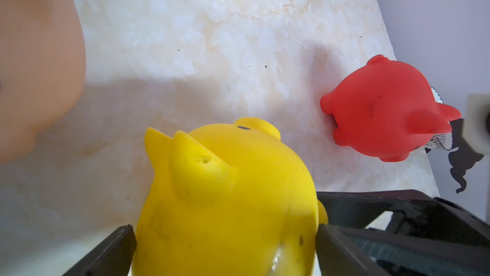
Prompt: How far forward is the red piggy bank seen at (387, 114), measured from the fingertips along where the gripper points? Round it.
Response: about 0.14 m

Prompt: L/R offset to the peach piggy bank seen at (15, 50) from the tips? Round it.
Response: left 0.07 m

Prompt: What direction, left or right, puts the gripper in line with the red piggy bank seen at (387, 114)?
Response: right

